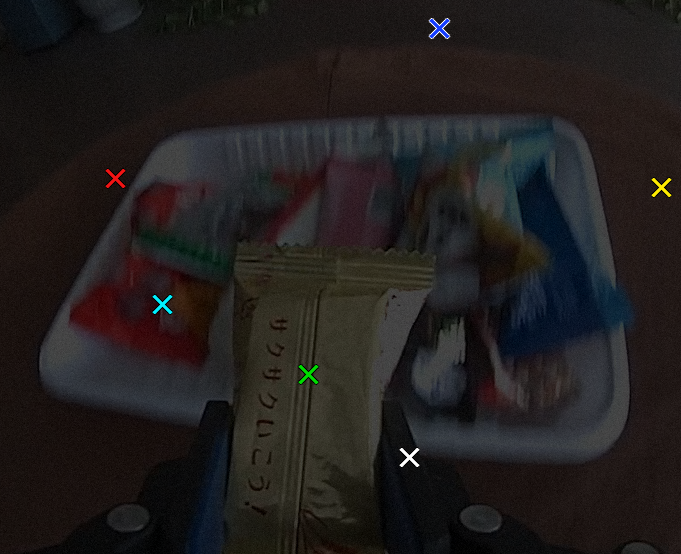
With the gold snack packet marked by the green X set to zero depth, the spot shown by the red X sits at 28.7 cm.
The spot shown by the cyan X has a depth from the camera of 26.7 cm.
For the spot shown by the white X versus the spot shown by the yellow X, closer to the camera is the spot shown by the white X.
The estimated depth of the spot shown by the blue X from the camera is 139.1 cm.
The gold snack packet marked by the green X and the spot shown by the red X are 34.8 cm apart.
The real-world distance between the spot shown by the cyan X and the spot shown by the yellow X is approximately 29.7 cm.
